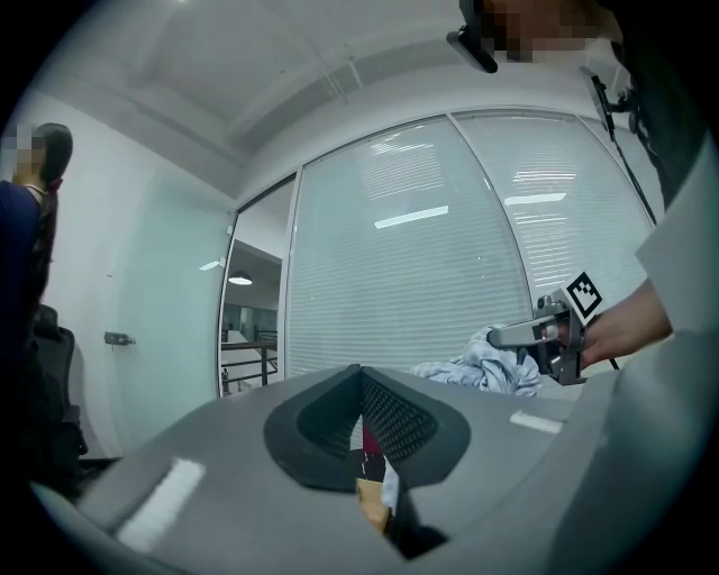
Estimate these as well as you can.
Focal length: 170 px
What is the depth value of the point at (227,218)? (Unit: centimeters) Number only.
144.7
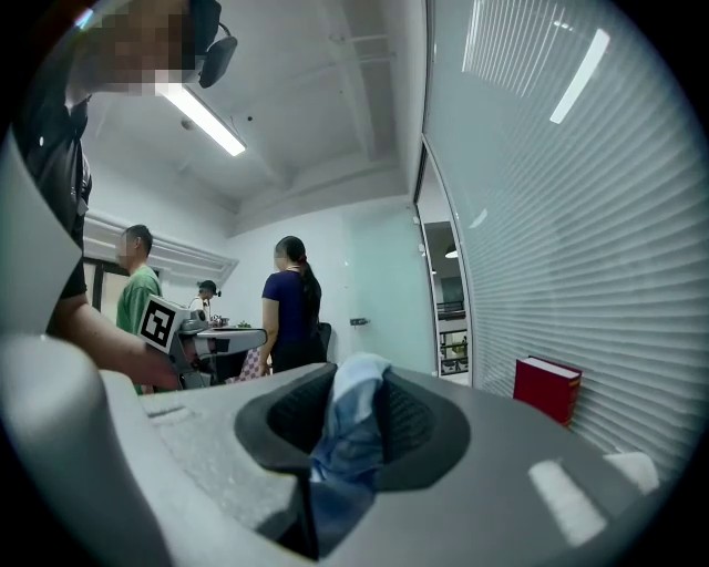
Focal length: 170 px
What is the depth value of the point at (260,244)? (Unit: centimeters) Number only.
249.4
